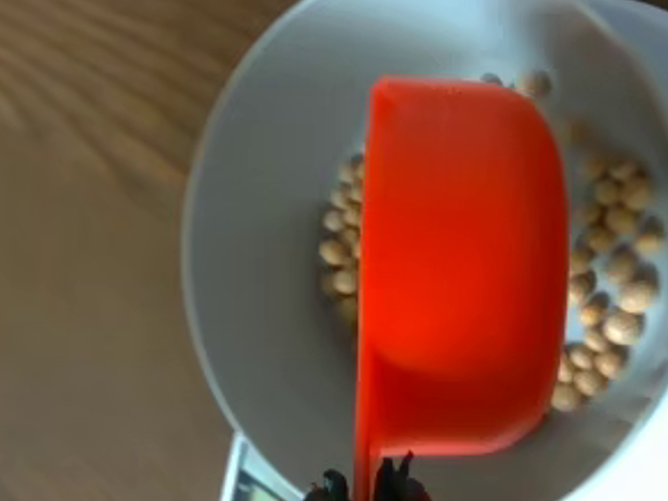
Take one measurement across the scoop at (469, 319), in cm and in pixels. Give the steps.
Actual span ≈ 2.6 cm
Edge pixels: (361, 316), (563, 322)
Span in the image = √((563 - 361)² + (322 - 316)²) = 202 px
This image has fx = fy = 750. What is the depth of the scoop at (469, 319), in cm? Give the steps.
Depth = focal length × actual span / span in the image = 750 × 2.6 / 202 = 9.7 cm
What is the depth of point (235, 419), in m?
0.178
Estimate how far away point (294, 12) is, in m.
0.164
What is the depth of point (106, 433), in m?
0.341
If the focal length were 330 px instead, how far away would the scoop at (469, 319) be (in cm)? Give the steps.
Depth = focal length × actual span / span in the image = 330 × 2.6 / 202 = 4.2 cm
